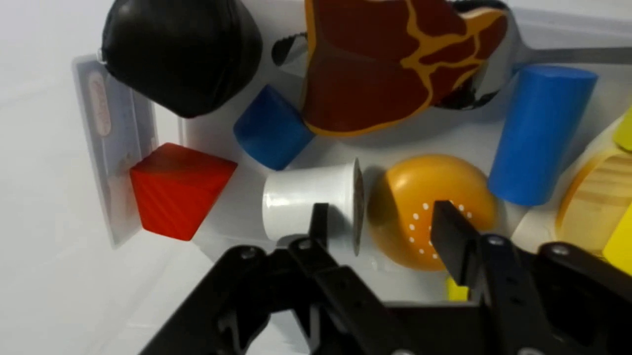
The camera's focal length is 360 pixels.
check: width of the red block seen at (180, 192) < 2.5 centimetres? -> No
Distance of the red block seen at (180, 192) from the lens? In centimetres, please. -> Around 16.7 centimetres
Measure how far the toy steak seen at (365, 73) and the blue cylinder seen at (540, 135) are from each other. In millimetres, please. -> Around 79 millimetres
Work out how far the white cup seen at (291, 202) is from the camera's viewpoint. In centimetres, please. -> Around 16.9 centimetres
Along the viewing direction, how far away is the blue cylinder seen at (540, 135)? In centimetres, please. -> Around 15.5 centimetres
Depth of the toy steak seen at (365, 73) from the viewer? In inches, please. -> Around 6.2 inches
